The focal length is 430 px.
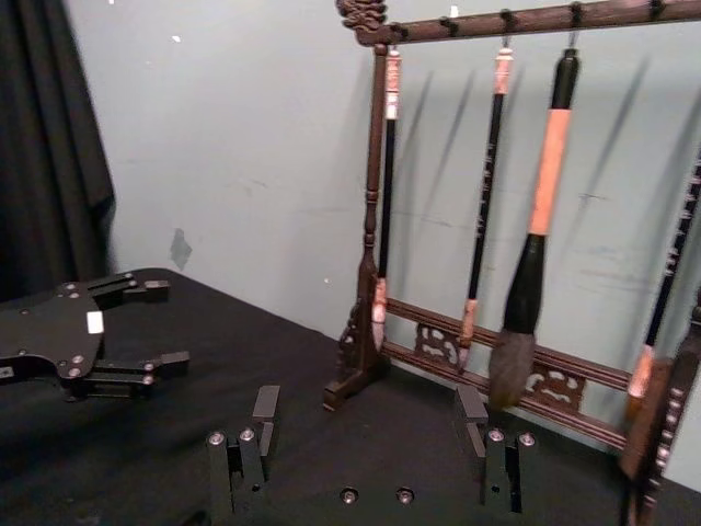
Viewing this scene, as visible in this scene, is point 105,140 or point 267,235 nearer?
point 267,235

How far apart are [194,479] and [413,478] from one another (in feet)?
0.561

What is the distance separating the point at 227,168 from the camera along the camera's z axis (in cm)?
61.3

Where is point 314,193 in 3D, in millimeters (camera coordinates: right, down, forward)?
(-39, -84, 518)

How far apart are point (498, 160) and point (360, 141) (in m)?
0.153

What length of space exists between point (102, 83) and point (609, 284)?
0.864 m

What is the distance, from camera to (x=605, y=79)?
30.9cm

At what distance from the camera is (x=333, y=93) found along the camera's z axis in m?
0.469

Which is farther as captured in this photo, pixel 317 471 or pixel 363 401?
pixel 363 401

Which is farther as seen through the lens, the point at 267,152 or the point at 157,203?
the point at 157,203

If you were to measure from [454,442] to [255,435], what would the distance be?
287 millimetres

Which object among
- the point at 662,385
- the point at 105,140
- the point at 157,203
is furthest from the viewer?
the point at 105,140

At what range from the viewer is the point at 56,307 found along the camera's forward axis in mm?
297

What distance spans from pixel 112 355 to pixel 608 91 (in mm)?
551

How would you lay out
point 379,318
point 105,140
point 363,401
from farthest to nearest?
point 105,140
point 363,401
point 379,318

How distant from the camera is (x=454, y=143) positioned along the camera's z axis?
39.3 centimetres

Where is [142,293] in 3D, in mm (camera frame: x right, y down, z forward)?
(-161, 24, 338)

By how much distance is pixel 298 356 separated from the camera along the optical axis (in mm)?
506

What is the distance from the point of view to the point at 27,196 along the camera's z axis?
31.87 inches

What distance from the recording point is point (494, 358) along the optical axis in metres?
0.323

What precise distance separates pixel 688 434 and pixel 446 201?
26.7cm

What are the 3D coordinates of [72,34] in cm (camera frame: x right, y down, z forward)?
(-51.4, -42.7, 79.8)

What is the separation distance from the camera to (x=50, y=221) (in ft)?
2.705
